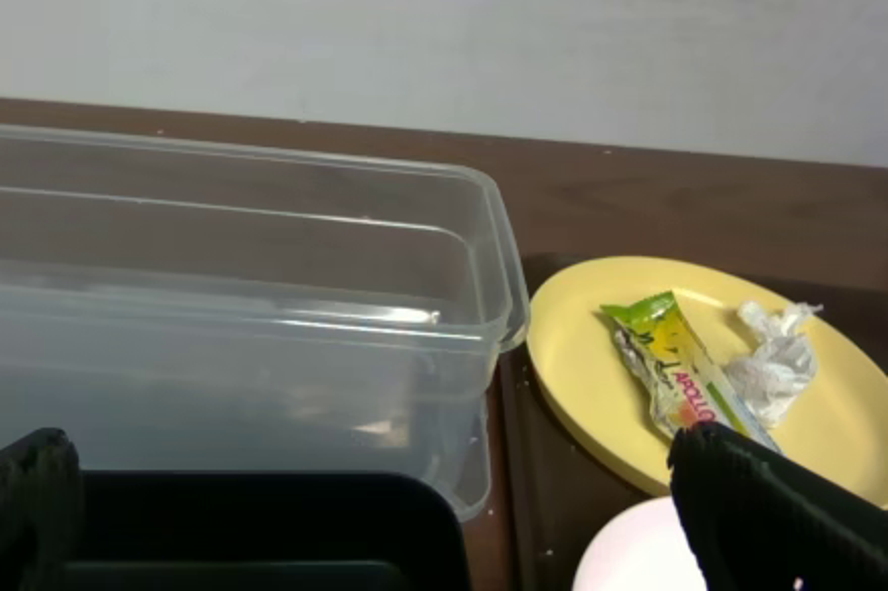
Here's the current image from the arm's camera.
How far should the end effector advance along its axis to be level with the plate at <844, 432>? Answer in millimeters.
171
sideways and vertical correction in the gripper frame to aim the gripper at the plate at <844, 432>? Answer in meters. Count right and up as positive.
(0.231, -0.157)
